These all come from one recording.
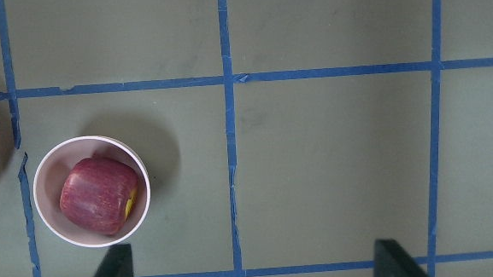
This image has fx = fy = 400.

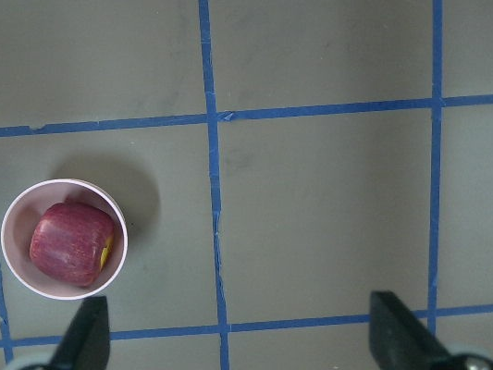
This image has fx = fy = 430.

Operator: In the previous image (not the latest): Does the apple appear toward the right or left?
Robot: Left.
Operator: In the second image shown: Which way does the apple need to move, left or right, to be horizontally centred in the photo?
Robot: Right.
